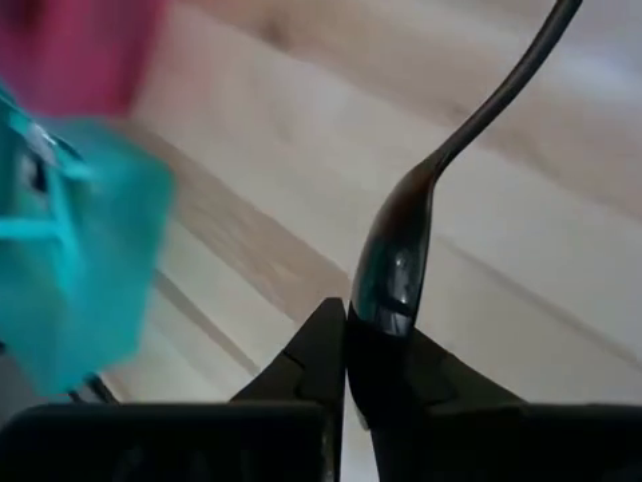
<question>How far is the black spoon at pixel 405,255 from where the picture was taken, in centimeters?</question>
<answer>8.3 centimeters</answer>
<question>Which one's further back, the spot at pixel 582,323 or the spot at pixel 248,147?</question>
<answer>the spot at pixel 248,147</answer>
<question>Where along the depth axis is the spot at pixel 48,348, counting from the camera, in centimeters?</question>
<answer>38.1 centimeters</answer>
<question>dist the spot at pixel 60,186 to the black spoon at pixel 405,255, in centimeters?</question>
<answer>37.5 centimeters</answer>
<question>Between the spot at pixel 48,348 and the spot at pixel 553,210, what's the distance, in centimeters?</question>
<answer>41.1 centimeters</answer>
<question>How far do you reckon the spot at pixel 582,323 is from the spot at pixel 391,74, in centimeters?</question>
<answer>13.8 centimeters</answer>
